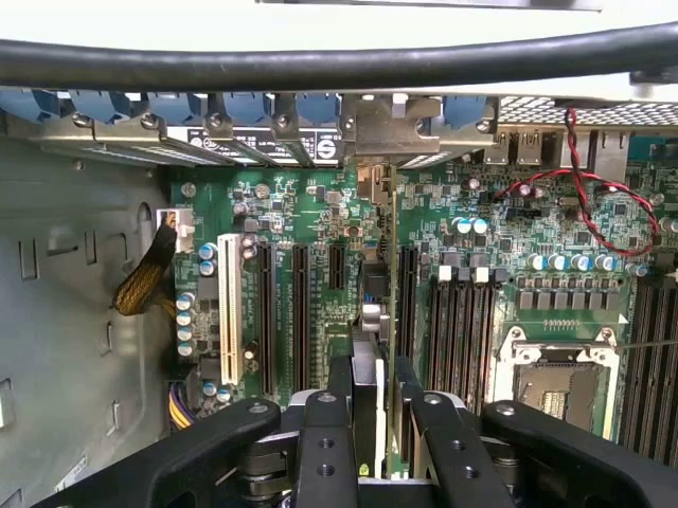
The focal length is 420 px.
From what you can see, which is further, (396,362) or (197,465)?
(396,362)

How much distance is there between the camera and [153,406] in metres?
0.23

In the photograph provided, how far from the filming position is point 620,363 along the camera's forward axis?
0.26 metres

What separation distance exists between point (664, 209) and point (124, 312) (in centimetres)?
29.6

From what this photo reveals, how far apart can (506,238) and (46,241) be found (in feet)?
0.73

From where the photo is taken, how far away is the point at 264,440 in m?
0.10

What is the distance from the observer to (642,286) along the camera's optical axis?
24.5 cm

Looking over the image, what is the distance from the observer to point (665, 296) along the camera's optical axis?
0.25 meters

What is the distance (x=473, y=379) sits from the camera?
252 mm

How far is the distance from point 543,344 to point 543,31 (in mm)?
206

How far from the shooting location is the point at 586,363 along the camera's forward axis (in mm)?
251

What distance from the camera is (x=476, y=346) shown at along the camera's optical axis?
0.25 m

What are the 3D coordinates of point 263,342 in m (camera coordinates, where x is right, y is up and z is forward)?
(-0.043, -0.048, 0.242)

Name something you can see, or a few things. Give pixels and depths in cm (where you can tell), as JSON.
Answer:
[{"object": "gpu", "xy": [373, 311]}, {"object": "motherboard", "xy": [509, 264], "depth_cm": 24.4}]

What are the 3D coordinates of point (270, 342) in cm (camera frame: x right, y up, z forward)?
(-3.9, -4.8, 24.2)

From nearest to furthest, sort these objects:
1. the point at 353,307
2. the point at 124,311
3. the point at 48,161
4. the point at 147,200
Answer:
the point at 48,161 → the point at 124,311 → the point at 147,200 → the point at 353,307

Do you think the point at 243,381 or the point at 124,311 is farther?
the point at 243,381

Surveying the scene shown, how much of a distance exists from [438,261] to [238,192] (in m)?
0.12
